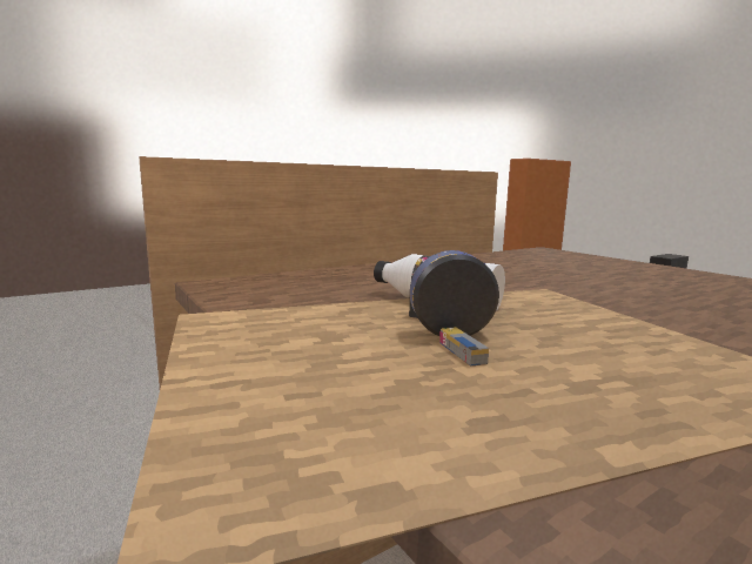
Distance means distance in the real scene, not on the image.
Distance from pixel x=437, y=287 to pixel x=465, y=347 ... 7cm
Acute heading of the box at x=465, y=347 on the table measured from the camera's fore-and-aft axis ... 19°
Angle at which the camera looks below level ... 12°
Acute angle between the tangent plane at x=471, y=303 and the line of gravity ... 0°
